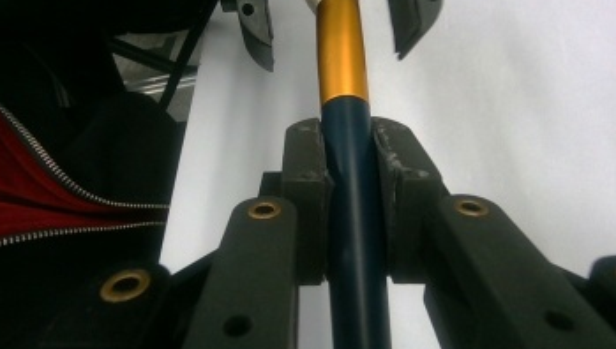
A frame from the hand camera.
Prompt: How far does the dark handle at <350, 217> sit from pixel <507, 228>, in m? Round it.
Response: About 0.03 m.

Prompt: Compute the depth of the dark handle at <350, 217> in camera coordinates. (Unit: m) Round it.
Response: About 0.09 m.

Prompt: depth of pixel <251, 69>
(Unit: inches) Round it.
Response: About 12 in.

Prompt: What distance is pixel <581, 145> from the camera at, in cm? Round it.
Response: About 20 cm.

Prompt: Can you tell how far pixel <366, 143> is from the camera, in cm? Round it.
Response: About 9 cm.

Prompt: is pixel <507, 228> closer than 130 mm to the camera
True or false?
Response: True.

